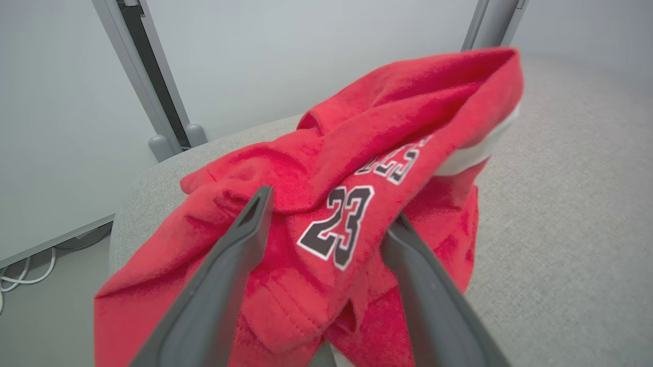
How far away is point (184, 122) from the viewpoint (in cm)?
58.0

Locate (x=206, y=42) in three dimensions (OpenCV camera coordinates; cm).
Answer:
(-24.2, -28.7, 50.4)

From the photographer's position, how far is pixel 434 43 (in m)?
0.89

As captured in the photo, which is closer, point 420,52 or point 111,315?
point 111,315

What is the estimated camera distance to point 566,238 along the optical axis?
8.72 inches

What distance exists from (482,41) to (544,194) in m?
0.94

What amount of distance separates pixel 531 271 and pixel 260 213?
23.3cm

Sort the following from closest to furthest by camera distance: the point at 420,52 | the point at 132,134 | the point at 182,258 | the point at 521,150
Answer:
the point at 182,258 → the point at 521,150 → the point at 132,134 → the point at 420,52

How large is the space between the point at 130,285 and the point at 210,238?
2.76 inches

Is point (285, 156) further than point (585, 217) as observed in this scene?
No

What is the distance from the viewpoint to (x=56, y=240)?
553 mm

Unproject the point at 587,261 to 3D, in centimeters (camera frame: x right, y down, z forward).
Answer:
(23.3, 7.1, 20.7)

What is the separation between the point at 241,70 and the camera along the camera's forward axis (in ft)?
1.90

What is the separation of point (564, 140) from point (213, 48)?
0.64 meters

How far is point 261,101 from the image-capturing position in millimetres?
659

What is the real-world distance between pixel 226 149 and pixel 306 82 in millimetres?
437

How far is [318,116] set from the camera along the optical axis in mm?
148

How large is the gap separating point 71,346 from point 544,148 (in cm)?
89.5

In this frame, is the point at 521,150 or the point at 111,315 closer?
the point at 111,315

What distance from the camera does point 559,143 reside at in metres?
0.33

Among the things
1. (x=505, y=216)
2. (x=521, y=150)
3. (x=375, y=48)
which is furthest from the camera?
(x=375, y=48)

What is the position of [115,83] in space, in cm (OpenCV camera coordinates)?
(-39.6, -18.6, 45.6)

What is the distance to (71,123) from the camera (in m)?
0.45
